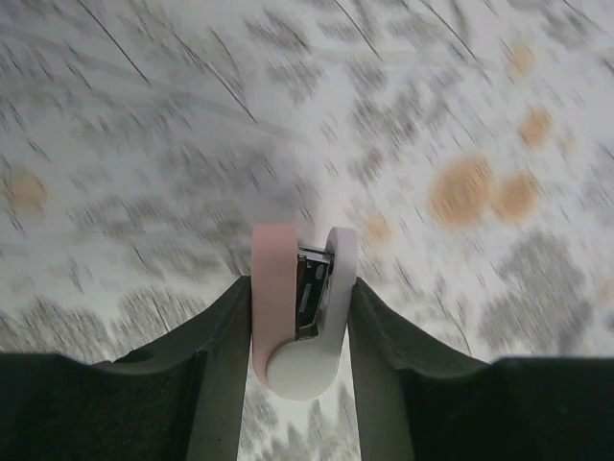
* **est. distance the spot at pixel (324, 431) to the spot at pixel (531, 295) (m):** 0.161
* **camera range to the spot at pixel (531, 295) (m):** 0.246
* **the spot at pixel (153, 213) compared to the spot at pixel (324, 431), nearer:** spot at pixel (153, 213)
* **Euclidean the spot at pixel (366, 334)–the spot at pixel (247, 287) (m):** 0.051
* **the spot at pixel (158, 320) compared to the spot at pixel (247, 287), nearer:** spot at pixel (247, 287)
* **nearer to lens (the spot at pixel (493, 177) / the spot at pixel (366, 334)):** spot at pixel (366, 334)
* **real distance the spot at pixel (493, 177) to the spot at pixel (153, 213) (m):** 0.169
